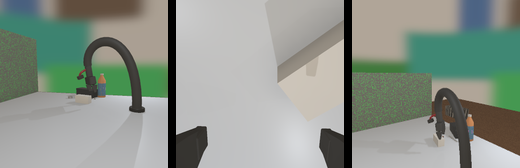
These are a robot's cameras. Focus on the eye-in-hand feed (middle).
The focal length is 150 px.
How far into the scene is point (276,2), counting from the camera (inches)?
6.2 inches

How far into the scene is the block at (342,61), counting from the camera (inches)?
4.8 inches

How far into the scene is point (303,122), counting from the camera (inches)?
8.3 inches

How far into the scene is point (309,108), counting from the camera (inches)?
5.6 inches

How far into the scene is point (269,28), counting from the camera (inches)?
6.6 inches

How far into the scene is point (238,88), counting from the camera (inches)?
8.0 inches

